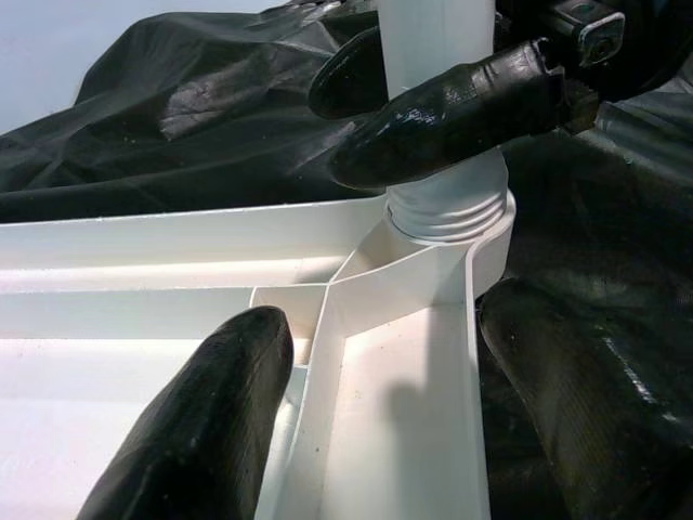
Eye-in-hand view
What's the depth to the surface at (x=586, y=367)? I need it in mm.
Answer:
67 mm
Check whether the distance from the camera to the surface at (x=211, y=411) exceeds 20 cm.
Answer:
No
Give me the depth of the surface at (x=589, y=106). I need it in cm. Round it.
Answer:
12 cm
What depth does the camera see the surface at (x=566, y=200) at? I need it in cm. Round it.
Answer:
22 cm
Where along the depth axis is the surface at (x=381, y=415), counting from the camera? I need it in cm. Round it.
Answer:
15 cm
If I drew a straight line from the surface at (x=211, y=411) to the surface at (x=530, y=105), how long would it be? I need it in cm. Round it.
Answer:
11 cm
